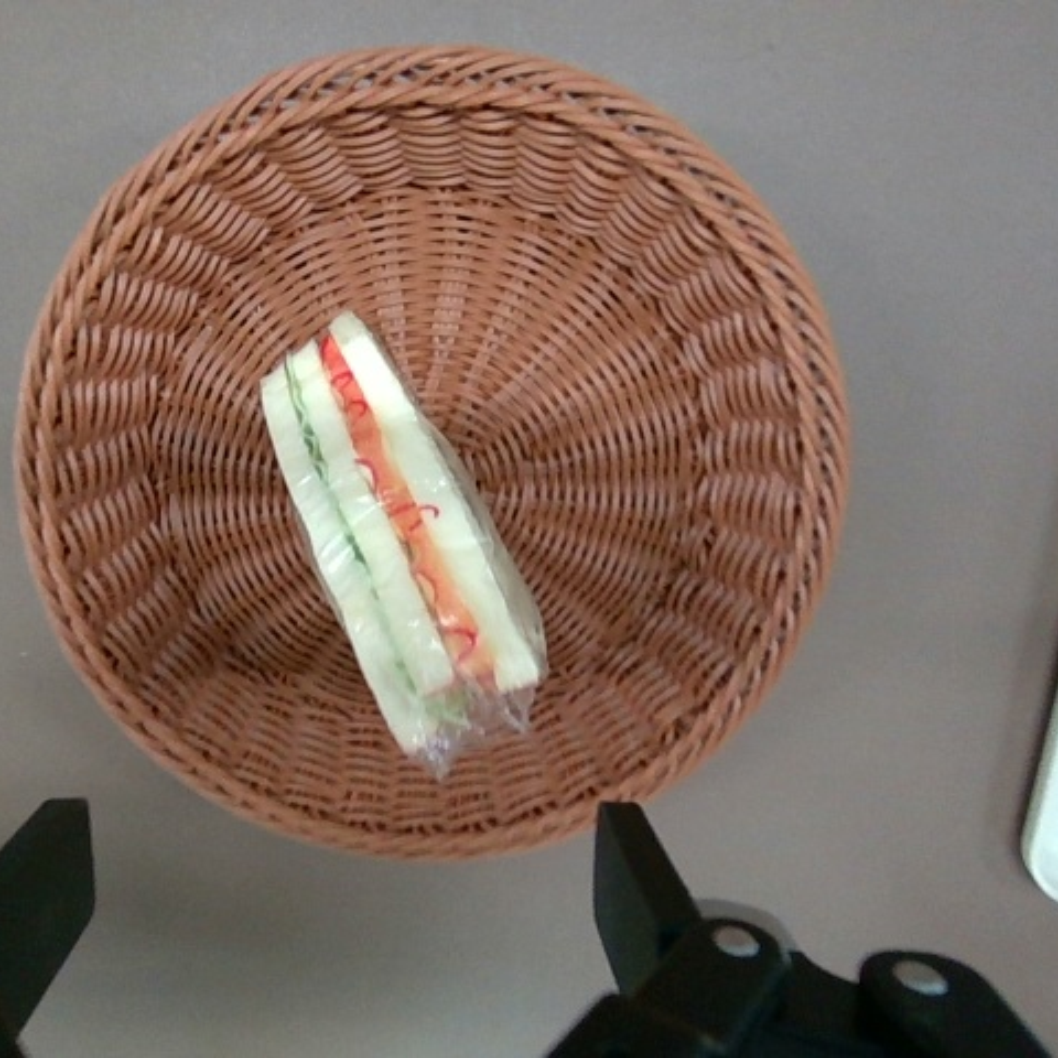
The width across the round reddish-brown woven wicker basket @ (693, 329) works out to 28.6 centimeters.
